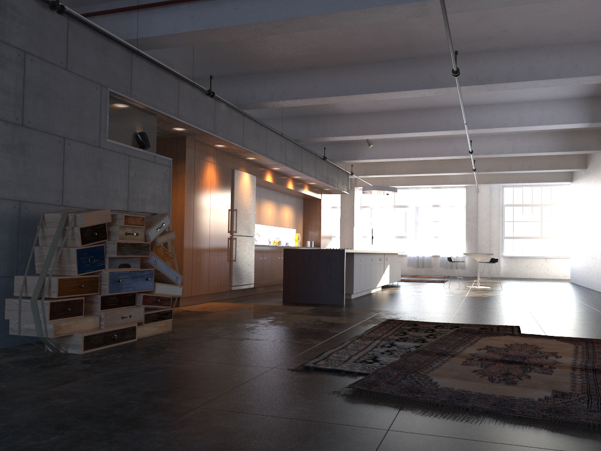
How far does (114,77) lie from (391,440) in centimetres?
526

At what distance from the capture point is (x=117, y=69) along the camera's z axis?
6.21 metres

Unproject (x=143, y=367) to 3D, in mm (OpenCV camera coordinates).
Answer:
(-1199, 1085, 4023)

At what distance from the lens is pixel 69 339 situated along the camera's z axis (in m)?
4.58

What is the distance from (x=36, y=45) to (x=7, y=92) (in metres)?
0.61

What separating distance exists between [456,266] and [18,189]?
18.9 m

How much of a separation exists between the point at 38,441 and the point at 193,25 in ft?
16.6

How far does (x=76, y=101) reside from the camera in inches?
221

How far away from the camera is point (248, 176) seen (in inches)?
410

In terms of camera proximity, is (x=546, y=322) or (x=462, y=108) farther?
(x=462, y=108)

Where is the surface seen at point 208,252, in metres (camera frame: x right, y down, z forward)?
(-1.59, 0.47, 9.06)

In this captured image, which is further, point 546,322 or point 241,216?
point 241,216

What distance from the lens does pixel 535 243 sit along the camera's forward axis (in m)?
20.7

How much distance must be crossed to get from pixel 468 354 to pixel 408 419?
187 centimetres

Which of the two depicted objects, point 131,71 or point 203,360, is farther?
point 131,71

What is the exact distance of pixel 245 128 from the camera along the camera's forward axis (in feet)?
30.7

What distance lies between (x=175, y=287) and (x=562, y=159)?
1332 cm

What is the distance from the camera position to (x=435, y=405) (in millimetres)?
3014

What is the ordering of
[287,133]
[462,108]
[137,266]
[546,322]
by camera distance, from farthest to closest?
1. [287,133]
2. [462,108]
3. [546,322]
4. [137,266]

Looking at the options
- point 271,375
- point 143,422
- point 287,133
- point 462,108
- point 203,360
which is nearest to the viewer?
point 143,422

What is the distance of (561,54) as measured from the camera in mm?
7471

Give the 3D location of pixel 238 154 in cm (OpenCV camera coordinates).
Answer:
(-116, -133, 994)

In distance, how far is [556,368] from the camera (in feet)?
12.9
